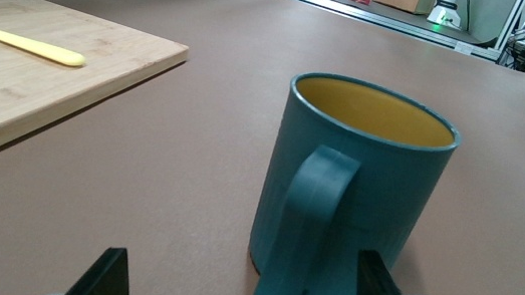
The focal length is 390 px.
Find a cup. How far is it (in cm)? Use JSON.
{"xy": [362, 152], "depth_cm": 14.0}
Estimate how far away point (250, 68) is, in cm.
51.3
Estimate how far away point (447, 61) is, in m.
1.075
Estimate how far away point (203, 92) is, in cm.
39.4
